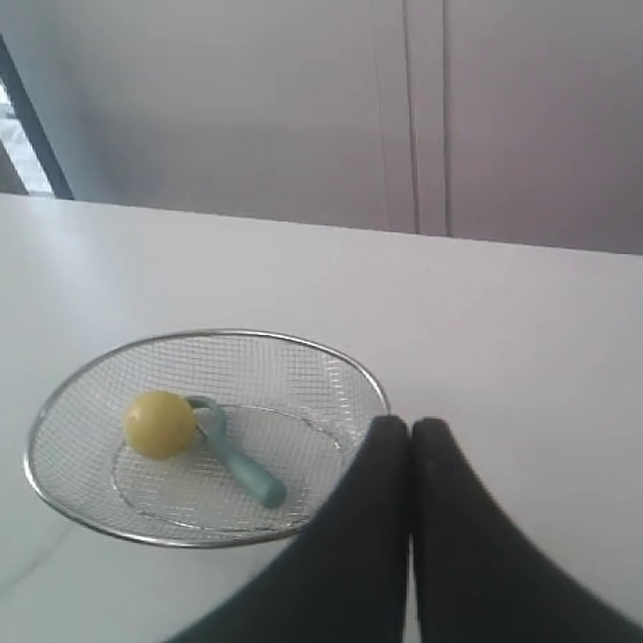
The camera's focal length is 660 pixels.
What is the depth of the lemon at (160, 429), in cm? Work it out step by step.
True size ≈ 5.9 cm
Edge pixels: (160, 391), (160, 458)
Apparent size = 458 - 391 = 67 px
Distance from the camera = focal length × true size / apparent size = 660 × 5.9 / 67 = 58.1 cm
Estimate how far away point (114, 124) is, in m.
1.417
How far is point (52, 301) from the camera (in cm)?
79.8
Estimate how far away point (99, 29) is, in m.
1.268
